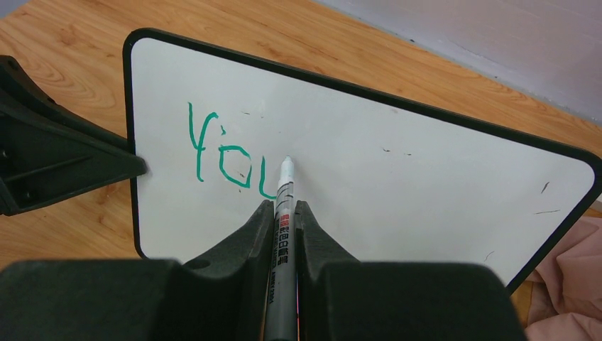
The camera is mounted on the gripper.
What is the distance between the camera and point (x=587, y=281), in inches? Tell me briefly.

Somewhere near 10.0 inches.

How far off is point (x=179, y=252) from whoever took this picture, in inches? Tell me briefly.

Estimated at 10.6 inches.

Tell me if point (x=541, y=134) is nearer to the camera than 8 inches. Answer yes or no.

no

What distance is there between point (x=184, y=310) and point (x=505, y=16), in inches? Tell me briefly.

About 20.4 inches apart.

Roughly how far is point (x=541, y=134) from point (x=547, y=196) in the actual scene, in inches? Tell me briefly.

roughly 12.1 inches

